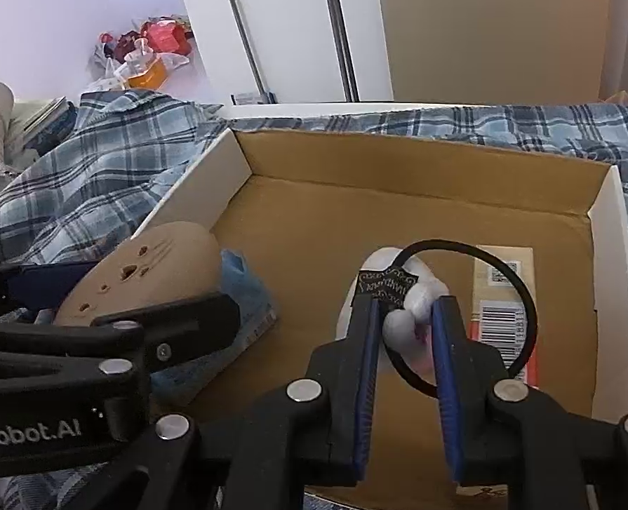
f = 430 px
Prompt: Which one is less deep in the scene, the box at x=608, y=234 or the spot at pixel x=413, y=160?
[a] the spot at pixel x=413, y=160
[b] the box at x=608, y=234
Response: b

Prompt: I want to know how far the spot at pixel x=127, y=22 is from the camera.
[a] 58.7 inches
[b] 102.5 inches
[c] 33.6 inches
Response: b

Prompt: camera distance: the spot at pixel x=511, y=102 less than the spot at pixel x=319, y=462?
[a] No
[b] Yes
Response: a

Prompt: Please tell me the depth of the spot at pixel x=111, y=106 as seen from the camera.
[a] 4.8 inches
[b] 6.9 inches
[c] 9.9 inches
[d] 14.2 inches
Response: d

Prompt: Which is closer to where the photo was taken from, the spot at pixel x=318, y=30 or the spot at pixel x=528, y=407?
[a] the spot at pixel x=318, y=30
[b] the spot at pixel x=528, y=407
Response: b

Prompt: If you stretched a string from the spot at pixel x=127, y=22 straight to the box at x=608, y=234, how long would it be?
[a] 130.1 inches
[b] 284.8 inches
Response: a

